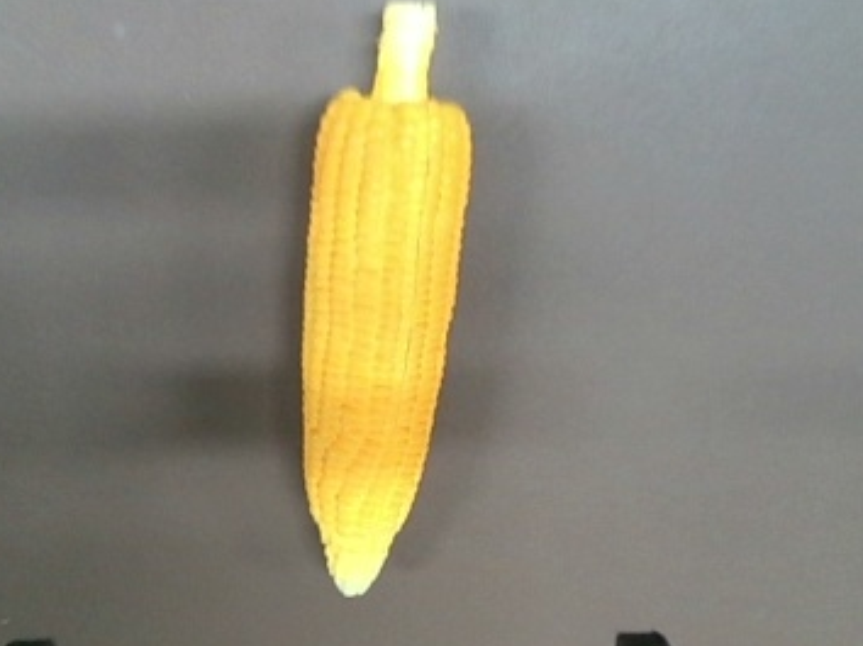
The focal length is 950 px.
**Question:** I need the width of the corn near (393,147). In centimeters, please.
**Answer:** It's about 4.9cm across.

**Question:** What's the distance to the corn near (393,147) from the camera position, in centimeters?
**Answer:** Approximately 28.7cm.

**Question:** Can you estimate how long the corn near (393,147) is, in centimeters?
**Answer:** Approximately 20.5cm.

